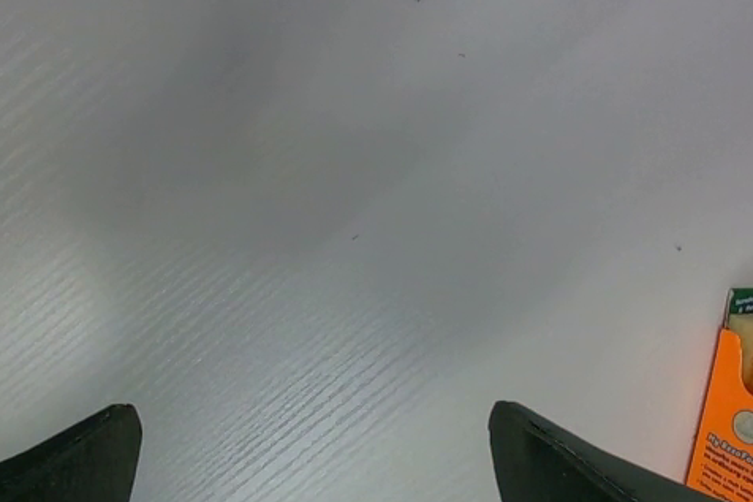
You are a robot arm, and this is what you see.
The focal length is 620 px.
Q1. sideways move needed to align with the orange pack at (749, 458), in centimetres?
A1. 16.8 centimetres right

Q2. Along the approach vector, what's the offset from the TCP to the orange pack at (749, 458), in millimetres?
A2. approx. 37 millimetres

